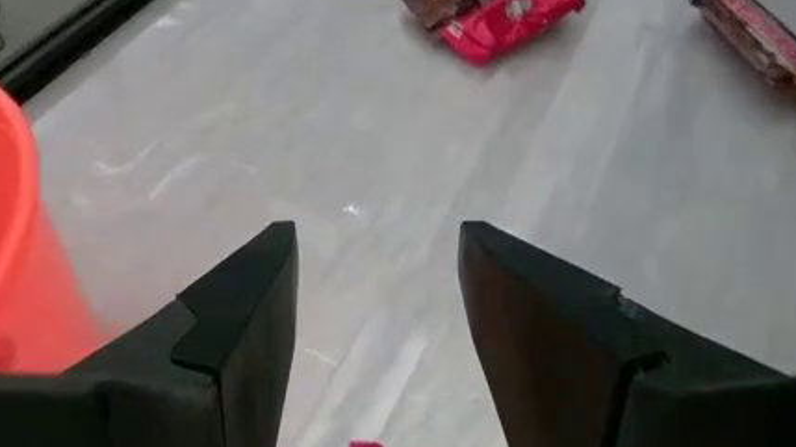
### From the camera's view, does the red candy bar at pixel x=531, y=6 add to the count of things on the gripper's right side? Return JSON.
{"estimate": "yes"}

### Leave the rightmost of the two items and take the other. Which one gets taken, the brown candy bar at pixel x=770, y=47 or the red candy bar at pixel x=531, y=6? Return JSON.
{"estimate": "the red candy bar"}

### If I rotate the picture 270 degrees clockwise, is the gripper above or below the brown candy bar at pixel x=770, y=47? Return JSON.
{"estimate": "below"}

